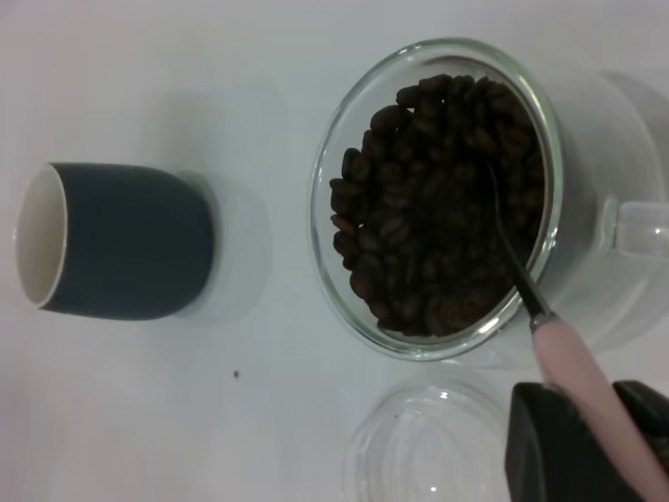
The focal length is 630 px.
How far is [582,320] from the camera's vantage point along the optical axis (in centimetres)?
22.5

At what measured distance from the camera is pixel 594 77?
0.744 ft

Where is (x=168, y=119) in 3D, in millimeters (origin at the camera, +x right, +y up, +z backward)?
(-110, 95, -441)

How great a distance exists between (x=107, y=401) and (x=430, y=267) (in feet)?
1.235

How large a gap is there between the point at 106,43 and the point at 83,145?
87mm

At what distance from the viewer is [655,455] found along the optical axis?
106 millimetres

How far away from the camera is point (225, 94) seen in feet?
1.288

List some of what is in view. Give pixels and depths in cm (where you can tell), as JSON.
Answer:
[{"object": "cup lid", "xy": [429, 449], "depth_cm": 27.0}, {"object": "clear coffee cup", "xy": [326, 220]}, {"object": "grey cup", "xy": [125, 242], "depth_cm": 34.7}, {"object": "pink spoon", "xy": [580, 375]}]

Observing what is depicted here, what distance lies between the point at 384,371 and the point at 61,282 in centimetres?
17.4

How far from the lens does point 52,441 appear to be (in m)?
0.566

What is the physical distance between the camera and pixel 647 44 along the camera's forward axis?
0.214m

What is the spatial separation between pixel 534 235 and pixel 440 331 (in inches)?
1.45

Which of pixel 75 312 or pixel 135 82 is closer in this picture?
pixel 75 312

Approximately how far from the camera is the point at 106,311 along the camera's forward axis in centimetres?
37.1

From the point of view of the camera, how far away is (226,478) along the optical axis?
1.230 feet

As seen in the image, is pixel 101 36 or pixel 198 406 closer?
pixel 198 406

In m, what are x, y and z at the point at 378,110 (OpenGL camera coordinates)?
(0.017, 0.048, -0.210)

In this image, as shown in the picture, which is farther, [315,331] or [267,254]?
[267,254]
